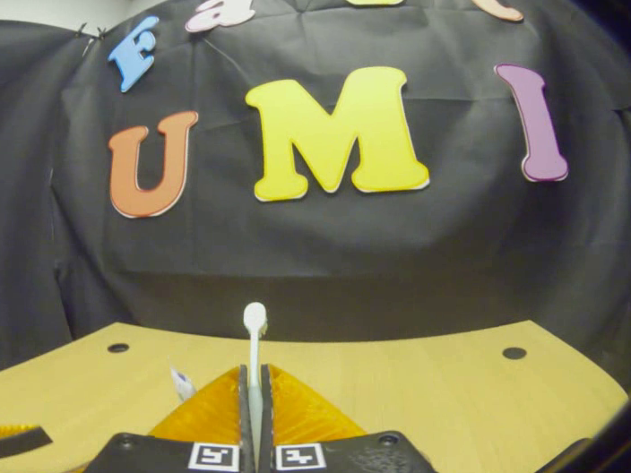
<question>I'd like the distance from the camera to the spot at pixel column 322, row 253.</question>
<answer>56.5 centimetres</answer>
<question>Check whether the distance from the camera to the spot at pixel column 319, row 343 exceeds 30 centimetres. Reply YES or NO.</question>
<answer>YES</answer>
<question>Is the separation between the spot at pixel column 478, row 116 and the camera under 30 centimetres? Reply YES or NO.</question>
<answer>NO</answer>
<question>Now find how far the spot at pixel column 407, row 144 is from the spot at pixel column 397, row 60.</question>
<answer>25.0 centimetres</answer>
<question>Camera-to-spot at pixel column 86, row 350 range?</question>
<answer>44.6 centimetres</answer>
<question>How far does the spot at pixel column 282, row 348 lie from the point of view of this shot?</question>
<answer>55.8 centimetres</answer>
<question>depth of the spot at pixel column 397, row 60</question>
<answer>52.8 centimetres</answer>
